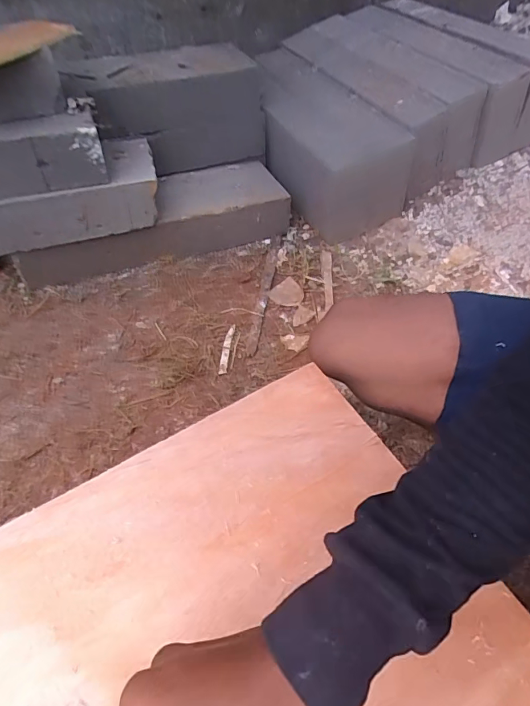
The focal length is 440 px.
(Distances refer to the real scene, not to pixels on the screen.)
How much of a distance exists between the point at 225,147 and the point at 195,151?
0.243 feet

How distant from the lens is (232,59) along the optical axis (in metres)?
0.948

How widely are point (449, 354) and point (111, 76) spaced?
0.895 metres

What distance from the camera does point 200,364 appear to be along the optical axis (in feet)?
2.601

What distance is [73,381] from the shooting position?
76.0 centimetres

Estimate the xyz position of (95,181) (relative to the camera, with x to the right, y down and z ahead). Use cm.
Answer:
(-30.4, -30.7, 79.0)

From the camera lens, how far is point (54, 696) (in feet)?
1.056

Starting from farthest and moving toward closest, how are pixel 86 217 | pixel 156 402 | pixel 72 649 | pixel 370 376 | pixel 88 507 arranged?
pixel 86 217, pixel 156 402, pixel 370 376, pixel 88 507, pixel 72 649

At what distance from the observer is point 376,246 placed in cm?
100.1

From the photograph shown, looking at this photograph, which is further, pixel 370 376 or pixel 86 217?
pixel 86 217

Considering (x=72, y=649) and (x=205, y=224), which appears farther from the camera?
(x=205, y=224)

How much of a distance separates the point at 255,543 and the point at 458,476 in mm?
216

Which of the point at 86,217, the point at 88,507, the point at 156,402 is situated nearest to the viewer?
the point at 88,507

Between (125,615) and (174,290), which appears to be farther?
(174,290)

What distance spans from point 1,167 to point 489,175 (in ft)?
3.351

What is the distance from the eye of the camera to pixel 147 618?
353mm

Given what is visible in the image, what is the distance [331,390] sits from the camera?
0.486 m

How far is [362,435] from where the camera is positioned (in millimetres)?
451

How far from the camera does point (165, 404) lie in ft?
2.390

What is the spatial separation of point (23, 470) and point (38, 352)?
0.237m

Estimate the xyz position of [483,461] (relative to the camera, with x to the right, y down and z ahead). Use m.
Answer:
(0.114, 0.057, 0.230)

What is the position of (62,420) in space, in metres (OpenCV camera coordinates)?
(-0.324, 0.108, 0.704)

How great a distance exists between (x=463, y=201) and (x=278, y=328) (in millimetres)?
544
